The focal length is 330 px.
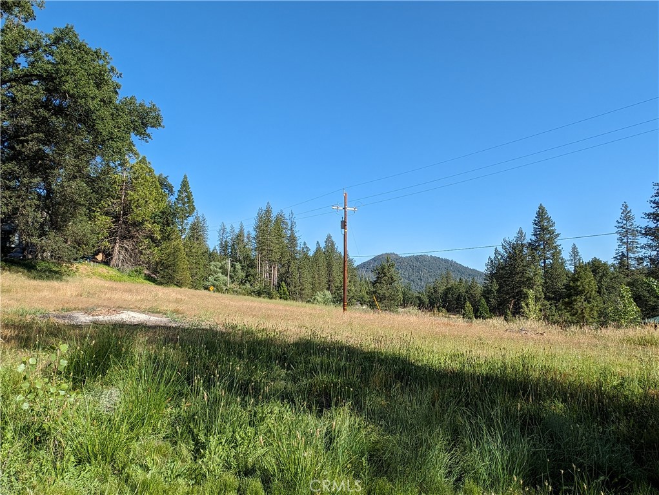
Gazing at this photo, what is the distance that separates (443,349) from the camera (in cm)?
746

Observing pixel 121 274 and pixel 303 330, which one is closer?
pixel 303 330

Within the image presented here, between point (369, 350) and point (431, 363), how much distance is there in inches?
59.1

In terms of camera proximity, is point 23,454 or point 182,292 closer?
point 23,454

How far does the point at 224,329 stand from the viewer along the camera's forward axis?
9609mm

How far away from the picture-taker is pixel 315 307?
2902cm

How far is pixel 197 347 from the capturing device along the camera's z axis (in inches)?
228

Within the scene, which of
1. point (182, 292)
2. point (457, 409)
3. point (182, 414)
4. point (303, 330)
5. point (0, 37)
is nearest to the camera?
point (182, 414)

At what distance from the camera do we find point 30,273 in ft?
79.5

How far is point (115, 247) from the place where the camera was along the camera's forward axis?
153 ft

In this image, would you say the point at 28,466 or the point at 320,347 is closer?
the point at 28,466

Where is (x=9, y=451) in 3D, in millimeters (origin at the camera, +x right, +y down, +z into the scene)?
(-2438, 1556, 2486)

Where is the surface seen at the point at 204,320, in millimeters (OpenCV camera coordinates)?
(-4641, 2730, 12164)

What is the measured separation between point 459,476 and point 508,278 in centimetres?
6619

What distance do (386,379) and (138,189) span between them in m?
50.6

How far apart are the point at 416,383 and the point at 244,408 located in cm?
241

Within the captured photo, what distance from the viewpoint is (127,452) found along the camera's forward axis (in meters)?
2.71

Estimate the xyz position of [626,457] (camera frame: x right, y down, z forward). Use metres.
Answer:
(2.83, 2.01, 3.11)

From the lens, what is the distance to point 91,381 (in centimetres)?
381

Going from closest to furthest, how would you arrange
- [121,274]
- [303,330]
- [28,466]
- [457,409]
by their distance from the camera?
1. [28,466]
2. [457,409]
3. [303,330]
4. [121,274]

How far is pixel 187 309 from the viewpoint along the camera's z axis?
639 inches

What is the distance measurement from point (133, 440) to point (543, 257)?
74.4 meters

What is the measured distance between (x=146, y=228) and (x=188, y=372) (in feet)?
165
